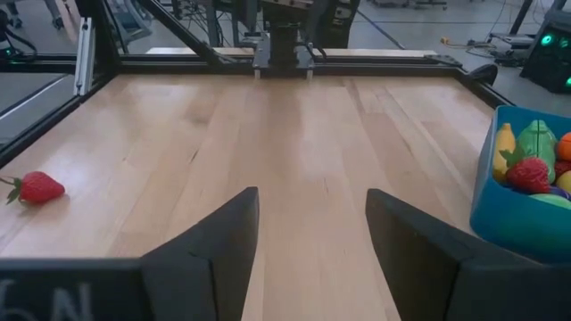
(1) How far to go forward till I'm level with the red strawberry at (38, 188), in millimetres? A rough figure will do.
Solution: 172 mm.
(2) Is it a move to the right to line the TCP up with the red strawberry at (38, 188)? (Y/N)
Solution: N.
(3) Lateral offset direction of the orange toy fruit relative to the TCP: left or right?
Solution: Right.
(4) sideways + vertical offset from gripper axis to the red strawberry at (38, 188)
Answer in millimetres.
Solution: Left by 267 mm and down by 77 mm.
